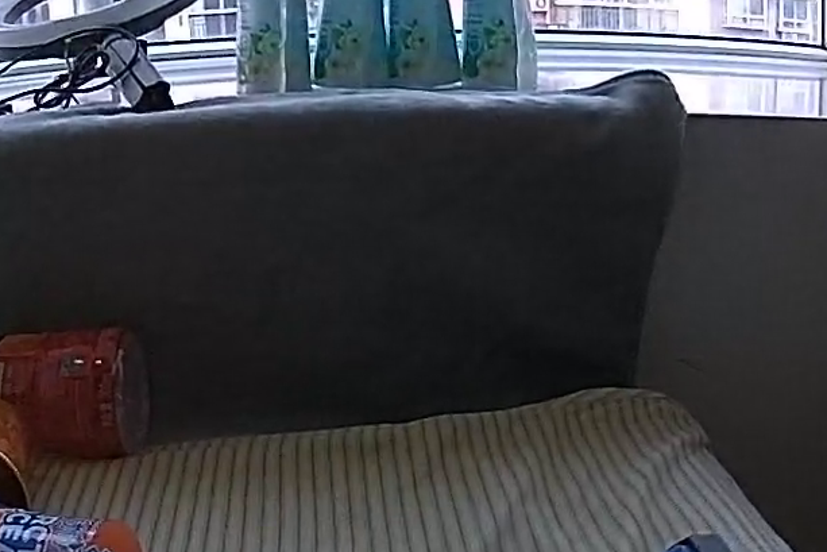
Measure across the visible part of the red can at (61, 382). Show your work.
Physical size ~ 7.4 cm
Opposite edges: (58, 333), (66, 455)
Size in the image = sqrt((66 - 58)**2 + (455 - 333)**2) = 122 px
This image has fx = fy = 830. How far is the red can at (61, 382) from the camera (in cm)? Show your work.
Distance from the camera = focal length * physical size / size in the image = 830 * 7.4 / 122 = 50.3 cm
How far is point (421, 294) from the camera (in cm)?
53.1
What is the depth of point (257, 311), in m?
0.530
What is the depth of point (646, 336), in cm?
54.7
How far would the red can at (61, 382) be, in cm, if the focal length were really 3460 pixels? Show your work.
Distance from the camera = focal length * physical size / size in the image = 3460 * 7.4 / 122 = 209.9 cm
